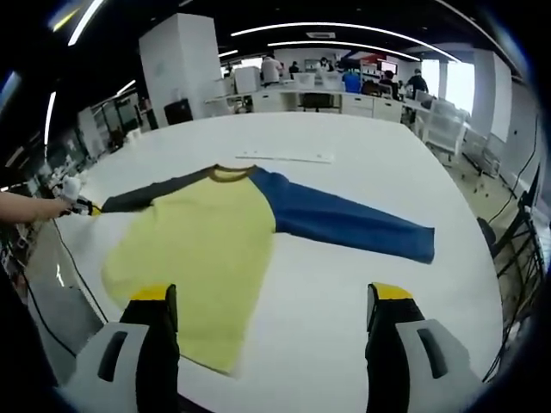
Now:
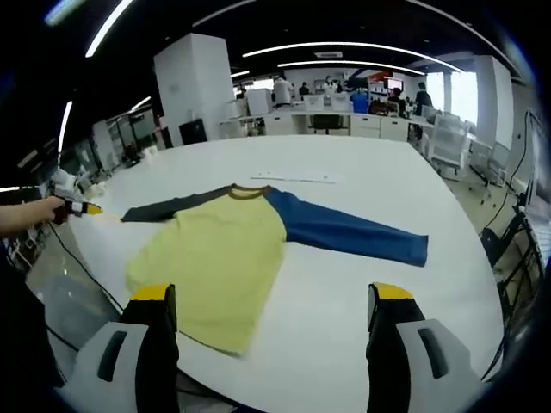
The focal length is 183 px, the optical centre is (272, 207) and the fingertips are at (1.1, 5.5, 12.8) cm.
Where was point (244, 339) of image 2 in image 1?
[233, 355]
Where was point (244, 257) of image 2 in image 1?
[228, 252]
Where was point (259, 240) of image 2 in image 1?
[244, 231]
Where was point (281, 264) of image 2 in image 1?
[270, 259]
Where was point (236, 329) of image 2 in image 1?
[224, 340]
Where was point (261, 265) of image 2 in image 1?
[248, 260]
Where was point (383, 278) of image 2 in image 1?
[383, 277]
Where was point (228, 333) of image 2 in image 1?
[216, 346]
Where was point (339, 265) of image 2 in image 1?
[335, 260]
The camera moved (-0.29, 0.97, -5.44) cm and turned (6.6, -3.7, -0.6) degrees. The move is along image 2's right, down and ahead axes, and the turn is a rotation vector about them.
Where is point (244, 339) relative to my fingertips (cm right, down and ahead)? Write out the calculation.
Match in image 1: (233, 355)
Lens distortion: too large to triangulate
Depth by eye ≈ 20.4 cm
Right of the camera ≈ -3.9 cm
Down from the camera ≈ 18.6 cm
Offset = (right, down, depth) - fingertips = (-3.9, 18.6, 20.4) - (1.1, 5.5, 12.8) = (-5.0, 13.1, 7.6) cm
Between the fingers? no
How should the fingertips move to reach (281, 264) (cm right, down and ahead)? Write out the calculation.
Match in image 1: (270, 259)
Lens distortion: small
Corrected for the turn = (270, 259) rotated by (-6.6, 3.7, 0.6) degrees = (281, 283)
Disparity in y = 283 - 264 = 19 px
Pixels from centre = 283 - 207 = 76 px
Depth = (focal length · move down - pixels from centre · move ahead) / disparity = (183 · 0.97 - 76 · (-5.44)) / 19 = (177.51 - (-413.44)) / 19 = 590.95 / 19 = 31.1 cm
Right of the camera ≈ 1.6 cm
Down from the camera ≈ 10.2 cm
Offset = (right, down, depth) - fingertips = (1.6, 10.2, 31.1) - (1.1, 5.5, 12.8) = (0.5, 4.7, 18.3) cm
Between the fingers? no
